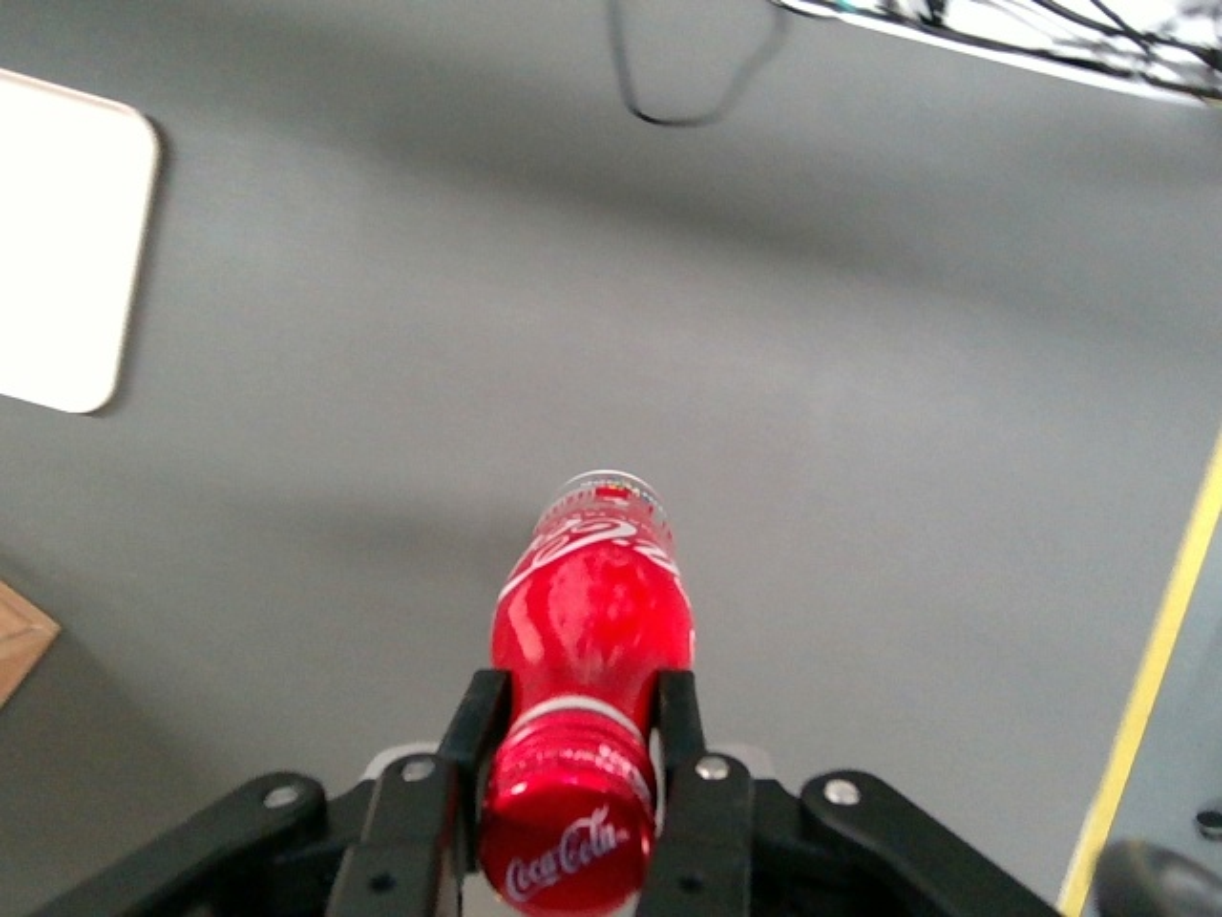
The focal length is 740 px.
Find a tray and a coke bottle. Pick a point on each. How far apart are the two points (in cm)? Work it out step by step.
Tray: at (67, 239), depth: about 62.7 cm
Coke bottle: at (592, 612), depth: about 15.2 cm
Offset in the image plane: about 51.9 cm
Depth offset = 62.7 - 15.2 = 47.5 cm
Straight-line distance = sqrt(offset in the image plane^2 + depth offset^2) = sqrt(51.9^2 + 47.5^2) = 70.4 cm
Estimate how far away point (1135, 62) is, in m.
0.601
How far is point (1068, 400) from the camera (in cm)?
63.4
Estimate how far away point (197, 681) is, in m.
0.675
